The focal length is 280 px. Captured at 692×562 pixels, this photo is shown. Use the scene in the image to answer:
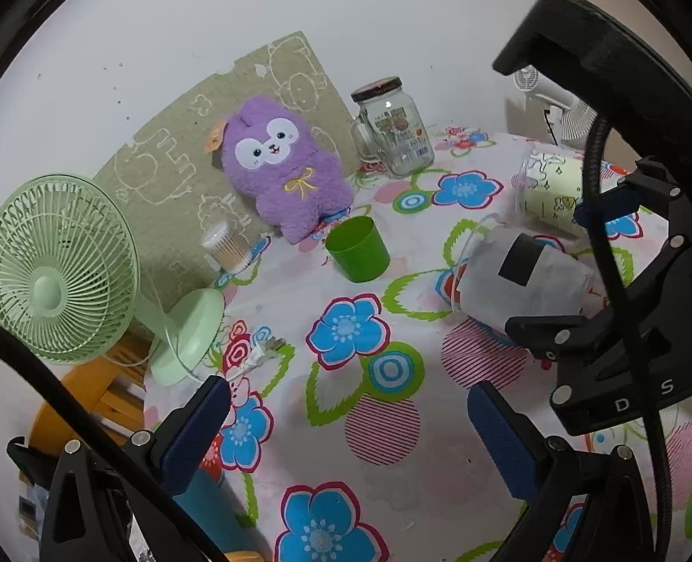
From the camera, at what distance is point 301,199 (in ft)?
1.18

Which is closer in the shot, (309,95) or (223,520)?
(223,520)

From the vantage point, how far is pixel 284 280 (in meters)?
0.35

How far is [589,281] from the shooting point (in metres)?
0.11

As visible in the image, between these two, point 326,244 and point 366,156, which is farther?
point 366,156

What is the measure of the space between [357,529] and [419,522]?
1.60 inches

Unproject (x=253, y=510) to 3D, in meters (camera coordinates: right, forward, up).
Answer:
(-0.074, 0.161, -0.180)

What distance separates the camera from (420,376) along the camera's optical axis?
0.19 m

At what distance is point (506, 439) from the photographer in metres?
0.07

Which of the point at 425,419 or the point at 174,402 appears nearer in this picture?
the point at 425,419

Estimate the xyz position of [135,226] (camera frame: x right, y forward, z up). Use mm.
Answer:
(-335, 356, 93)

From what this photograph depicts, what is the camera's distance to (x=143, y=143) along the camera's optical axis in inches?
12.18

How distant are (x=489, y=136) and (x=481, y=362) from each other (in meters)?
0.38

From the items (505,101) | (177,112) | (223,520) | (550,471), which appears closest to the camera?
(550,471)

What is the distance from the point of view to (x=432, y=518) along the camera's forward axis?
11.6 cm

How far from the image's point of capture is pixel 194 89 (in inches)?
12.16

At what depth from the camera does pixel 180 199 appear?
379mm

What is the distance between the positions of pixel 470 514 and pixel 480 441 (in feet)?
0.15

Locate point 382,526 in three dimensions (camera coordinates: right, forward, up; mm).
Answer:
(22, 124, -149)

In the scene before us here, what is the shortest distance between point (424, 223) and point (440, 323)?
5.23 inches

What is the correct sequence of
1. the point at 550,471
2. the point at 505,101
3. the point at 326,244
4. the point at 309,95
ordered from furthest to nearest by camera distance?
the point at 505,101
the point at 309,95
the point at 326,244
the point at 550,471

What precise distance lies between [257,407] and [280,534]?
0.12 meters

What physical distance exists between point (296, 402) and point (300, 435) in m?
0.03
